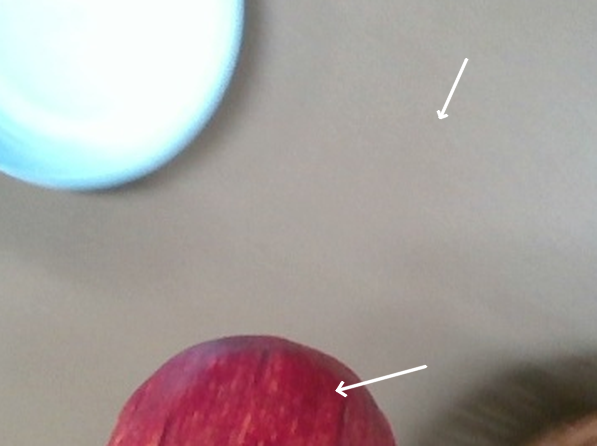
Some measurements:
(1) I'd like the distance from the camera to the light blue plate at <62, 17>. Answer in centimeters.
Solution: 37.1
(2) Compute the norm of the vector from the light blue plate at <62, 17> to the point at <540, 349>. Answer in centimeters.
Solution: 33.8
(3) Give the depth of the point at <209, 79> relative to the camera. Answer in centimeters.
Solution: 35.7
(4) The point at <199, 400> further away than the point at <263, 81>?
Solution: No
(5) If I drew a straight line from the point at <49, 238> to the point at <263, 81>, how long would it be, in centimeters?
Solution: 16.5
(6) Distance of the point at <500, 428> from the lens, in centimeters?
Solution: 39.5
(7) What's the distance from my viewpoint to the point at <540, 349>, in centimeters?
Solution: 38.4
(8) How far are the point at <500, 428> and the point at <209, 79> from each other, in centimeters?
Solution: 27.1
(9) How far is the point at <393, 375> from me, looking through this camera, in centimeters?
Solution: 39.5
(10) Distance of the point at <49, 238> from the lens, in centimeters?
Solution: 40.1
